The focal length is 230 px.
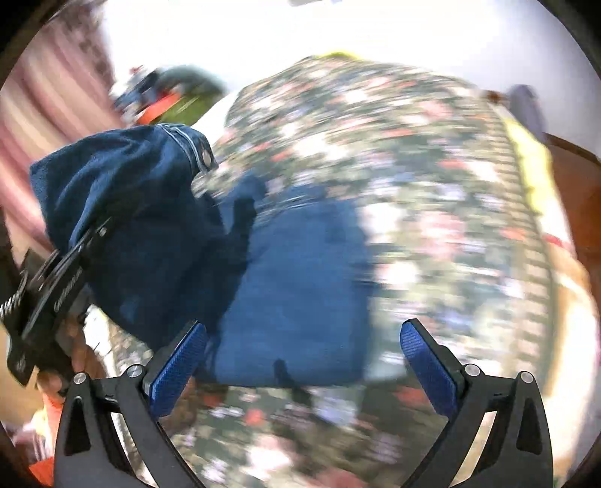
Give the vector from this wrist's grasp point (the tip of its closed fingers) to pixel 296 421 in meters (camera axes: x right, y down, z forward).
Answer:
(-0.007, 0.117, 0.039)

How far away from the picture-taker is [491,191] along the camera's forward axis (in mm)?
212

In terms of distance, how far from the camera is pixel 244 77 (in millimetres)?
1209

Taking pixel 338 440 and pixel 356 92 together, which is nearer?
pixel 338 440

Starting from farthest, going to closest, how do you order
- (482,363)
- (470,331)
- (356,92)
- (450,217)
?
1. (356,92)
2. (450,217)
3. (470,331)
4. (482,363)

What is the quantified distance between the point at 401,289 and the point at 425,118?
301mm

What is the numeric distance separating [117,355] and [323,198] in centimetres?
55.3

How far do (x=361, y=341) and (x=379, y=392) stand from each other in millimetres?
51

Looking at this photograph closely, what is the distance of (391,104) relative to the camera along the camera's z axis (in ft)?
1.093

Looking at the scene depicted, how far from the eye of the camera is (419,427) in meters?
0.131

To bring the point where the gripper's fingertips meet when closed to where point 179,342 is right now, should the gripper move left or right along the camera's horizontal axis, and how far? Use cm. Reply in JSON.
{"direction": "left", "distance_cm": 5.4}

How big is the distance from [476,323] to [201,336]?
0.221 m

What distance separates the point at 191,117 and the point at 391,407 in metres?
1.776

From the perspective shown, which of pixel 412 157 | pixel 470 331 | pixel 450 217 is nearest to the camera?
pixel 470 331

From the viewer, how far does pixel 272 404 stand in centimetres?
19.1

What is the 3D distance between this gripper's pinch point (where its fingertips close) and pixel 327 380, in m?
0.095

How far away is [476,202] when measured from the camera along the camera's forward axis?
20.8 cm

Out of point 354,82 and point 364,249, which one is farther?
point 354,82

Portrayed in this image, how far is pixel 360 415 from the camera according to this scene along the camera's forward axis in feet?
0.506

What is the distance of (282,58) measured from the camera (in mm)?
1042

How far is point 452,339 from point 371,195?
0.617 feet

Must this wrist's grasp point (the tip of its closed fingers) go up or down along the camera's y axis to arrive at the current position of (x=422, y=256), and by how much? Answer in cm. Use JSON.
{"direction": "up", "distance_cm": 3.2}

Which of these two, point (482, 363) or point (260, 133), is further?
point (260, 133)

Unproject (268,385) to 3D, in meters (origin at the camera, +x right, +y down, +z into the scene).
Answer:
(-0.034, 0.131, 0.199)

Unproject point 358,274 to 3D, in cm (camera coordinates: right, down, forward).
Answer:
(5.5, 2.2, 22.7)

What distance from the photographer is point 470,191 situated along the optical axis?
0.218m

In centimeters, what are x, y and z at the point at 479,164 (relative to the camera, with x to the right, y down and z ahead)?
(25.2, -12.5, 23.9)
